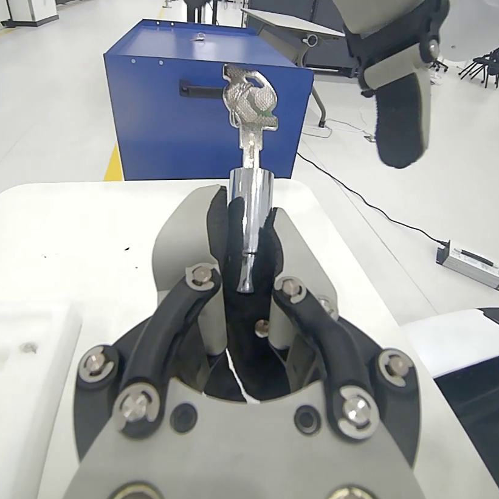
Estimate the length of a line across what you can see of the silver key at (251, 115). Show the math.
Actual span: about 2.2 cm
Edge pixels: (229, 116), (274, 115)
Span in pixels = sqrt((274 - 229)^2 + (116 - 115)^2) = 45 px
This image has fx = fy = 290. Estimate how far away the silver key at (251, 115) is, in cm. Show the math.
Depth = focal length * actual span / span in pixels = 290 * 2.2 / 45 = 14.2 cm
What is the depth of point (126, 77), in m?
0.534
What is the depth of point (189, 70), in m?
0.546
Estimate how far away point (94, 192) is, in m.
0.540
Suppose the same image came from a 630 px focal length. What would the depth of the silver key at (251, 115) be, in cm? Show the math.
Depth = focal length * actual span / span in pixels = 630 * 2.2 / 45 = 30.8 cm
